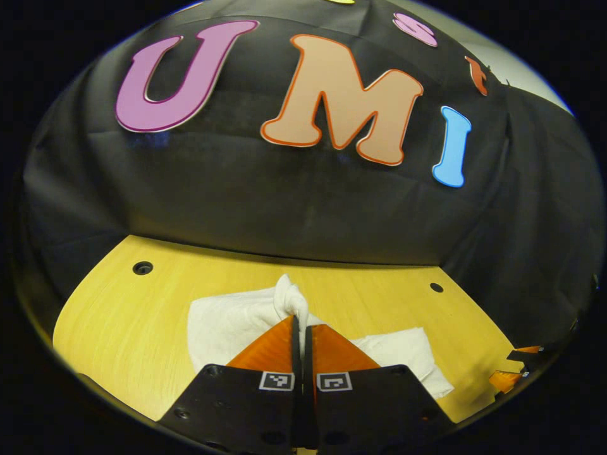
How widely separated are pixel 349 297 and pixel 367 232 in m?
0.19

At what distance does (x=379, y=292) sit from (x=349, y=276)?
10.0 centimetres

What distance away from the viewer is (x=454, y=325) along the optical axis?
38.5 centimetres

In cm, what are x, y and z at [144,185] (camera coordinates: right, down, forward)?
(-34.4, -10.5, 33.0)

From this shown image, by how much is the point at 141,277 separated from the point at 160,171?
27.5cm

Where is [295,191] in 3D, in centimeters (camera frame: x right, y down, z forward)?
(-1.6, -8.3, 40.7)

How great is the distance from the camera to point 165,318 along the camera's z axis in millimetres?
272

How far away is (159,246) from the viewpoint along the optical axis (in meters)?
0.46

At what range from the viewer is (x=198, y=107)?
0.873ft

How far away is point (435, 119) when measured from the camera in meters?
0.35

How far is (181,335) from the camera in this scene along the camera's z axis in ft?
0.82

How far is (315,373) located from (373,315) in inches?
15.63

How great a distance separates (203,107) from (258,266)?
1.416 feet

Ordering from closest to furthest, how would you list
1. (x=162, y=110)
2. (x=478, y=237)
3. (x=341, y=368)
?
(x=341, y=368), (x=162, y=110), (x=478, y=237)

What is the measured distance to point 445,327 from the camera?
1.240 feet

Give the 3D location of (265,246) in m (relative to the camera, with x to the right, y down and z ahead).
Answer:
(-0.092, 0.053, 0.484)

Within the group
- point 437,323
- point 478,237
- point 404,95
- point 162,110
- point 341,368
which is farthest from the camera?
point 478,237

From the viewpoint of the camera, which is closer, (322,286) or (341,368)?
(341,368)

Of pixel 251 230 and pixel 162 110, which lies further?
pixel 251 230

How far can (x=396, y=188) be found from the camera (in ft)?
1.44

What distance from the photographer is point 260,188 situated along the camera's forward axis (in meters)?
0.39

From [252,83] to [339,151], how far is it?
0.23m

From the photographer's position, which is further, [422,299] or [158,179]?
[422,299]
